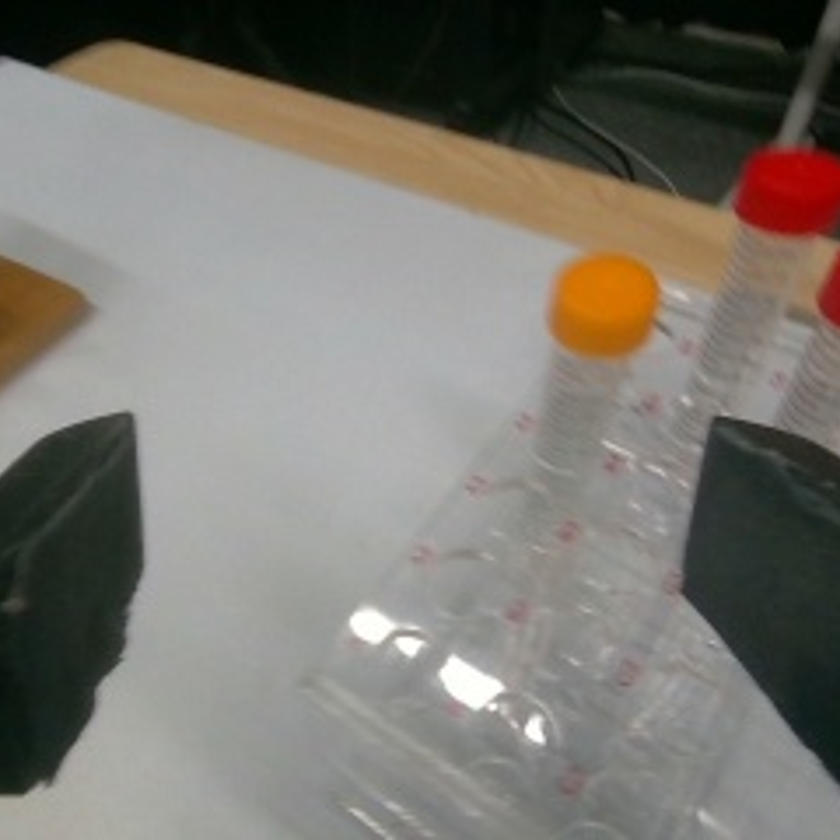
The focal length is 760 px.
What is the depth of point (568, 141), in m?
1.61
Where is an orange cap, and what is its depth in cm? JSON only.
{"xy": [603, 306], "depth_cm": 14.9}
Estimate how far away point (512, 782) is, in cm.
13.8
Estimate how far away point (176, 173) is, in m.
0.43
